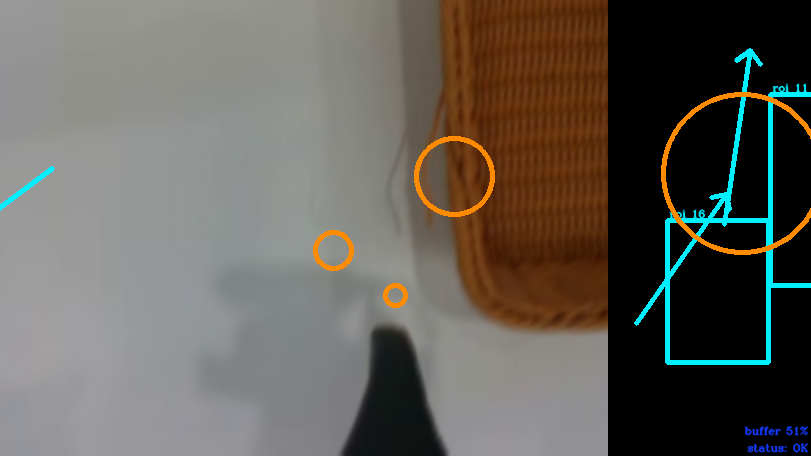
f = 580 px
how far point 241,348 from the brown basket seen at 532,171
about 25.1 cm

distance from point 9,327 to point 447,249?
about 33.3 cm

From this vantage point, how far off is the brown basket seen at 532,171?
about 43.1 cm

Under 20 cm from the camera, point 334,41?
no

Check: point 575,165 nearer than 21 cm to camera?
no

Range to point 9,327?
about 43.8 cm

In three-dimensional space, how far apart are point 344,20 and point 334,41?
about 1.9 cm

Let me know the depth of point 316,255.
about 43.9 cm

